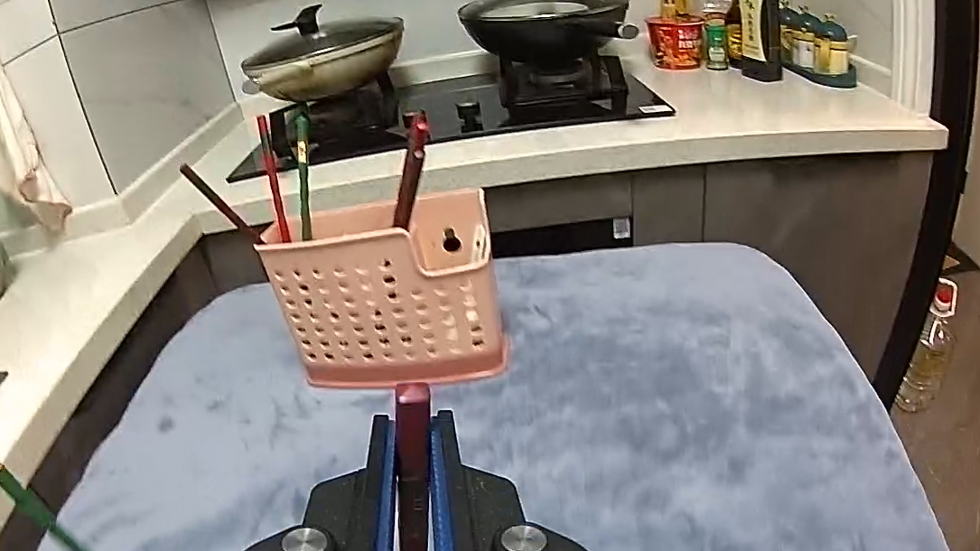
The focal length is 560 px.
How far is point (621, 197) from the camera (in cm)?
80.2
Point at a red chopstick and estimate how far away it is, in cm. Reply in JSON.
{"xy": [283, 224], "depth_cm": 49.5}
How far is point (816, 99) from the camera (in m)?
0.799
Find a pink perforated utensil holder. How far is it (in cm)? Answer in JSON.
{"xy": [383, 305], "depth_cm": 45.6}
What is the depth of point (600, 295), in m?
0.532
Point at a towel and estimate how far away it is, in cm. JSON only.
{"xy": [16, 171], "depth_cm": 75.0}
